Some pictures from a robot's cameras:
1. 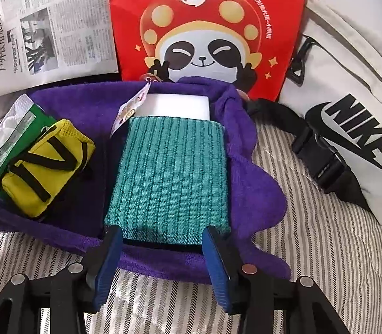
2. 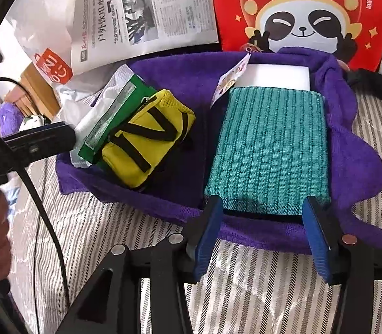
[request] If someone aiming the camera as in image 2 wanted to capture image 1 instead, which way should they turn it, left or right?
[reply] right
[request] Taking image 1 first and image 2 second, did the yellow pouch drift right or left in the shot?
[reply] right
